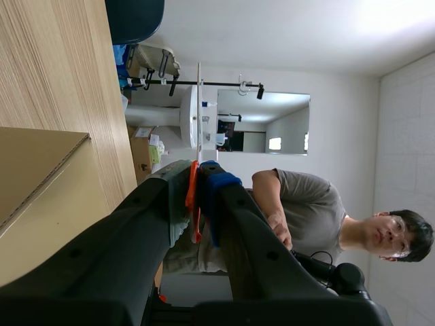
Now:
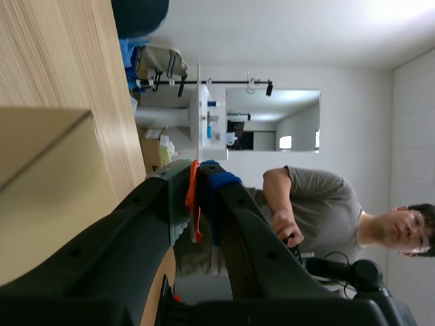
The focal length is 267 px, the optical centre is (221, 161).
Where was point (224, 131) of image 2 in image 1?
[215, 131]
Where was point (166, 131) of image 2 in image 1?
[156, 130]
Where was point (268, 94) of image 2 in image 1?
[259, 98]
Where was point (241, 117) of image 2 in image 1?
[232, 118]
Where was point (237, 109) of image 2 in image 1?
[228, 109]
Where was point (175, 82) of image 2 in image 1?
[167, 82]
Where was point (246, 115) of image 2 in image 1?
[237, 116]
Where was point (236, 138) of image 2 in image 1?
[226, 138]
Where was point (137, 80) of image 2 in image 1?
[129, 78]
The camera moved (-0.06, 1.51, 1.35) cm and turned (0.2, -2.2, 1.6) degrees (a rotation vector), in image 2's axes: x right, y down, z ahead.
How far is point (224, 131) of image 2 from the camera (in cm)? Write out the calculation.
Match in image 1: (215, 131)
Lens distortion: small
Corrected for the turn = (215, 131) rotated by (-0.2, 2.2, -1.6) degrees = (224, 132)
Disparity in y = 132 - 131 = 1 px, too small to triangulate
Depth ≈ 244.1 cm
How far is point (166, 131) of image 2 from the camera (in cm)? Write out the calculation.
Match in image 1: (156, 130)
Lens distortion: small
Corrected for the turn = (156, 130) rotated by (-0.2, 2.2, -1.6) degrees = (166, 133)
Disparity in y = 133 - 131 = 2 px, too small to triangulate
Depth ≈ 239.1 cm
